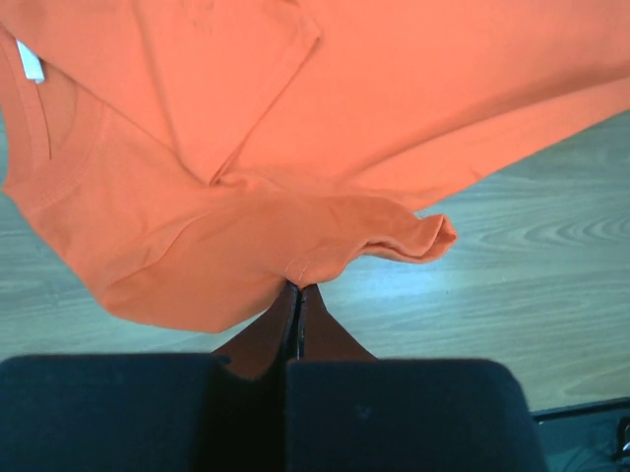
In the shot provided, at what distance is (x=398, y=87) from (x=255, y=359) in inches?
11.88

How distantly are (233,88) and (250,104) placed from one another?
0.018 meters

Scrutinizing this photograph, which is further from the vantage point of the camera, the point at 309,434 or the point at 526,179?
the point at 526,179

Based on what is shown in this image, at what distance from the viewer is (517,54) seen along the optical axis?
33.6 centimetres

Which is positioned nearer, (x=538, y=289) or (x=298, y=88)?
(x=298, y=88)

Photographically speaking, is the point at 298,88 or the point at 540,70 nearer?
the point at 298,88

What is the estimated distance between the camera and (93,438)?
0.098ft

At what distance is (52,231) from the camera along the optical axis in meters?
0.287

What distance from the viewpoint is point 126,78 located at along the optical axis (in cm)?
28.8

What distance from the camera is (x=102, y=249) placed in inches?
11.63

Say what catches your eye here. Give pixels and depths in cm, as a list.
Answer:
- orange cloth (345, 118): 32.0 cm

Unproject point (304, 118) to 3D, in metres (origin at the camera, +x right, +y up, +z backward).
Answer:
(-0.011, 0.100, -0.315)

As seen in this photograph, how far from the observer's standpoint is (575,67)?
0.347m

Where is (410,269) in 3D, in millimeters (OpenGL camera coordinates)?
(85, -27, -352)

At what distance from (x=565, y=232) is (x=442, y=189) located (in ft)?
0.478

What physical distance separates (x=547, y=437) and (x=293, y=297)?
16.59 inches

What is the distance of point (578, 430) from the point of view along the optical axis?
1.343 feet

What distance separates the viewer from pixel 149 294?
0.292m
